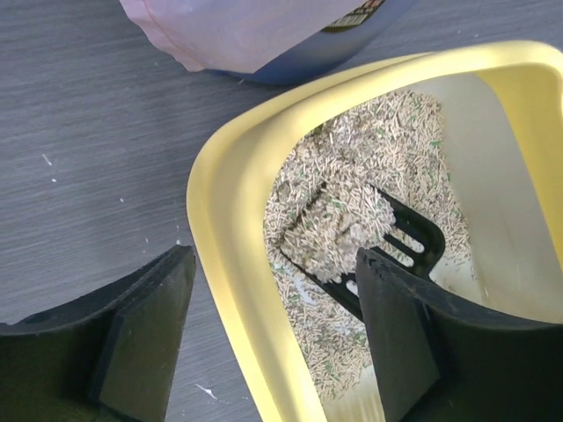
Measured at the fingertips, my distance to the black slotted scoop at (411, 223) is 204 mm.
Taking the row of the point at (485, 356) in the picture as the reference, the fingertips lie above it.
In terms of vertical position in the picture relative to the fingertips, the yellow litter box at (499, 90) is further up.
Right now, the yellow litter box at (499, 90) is 230 mm from the gripper tips.
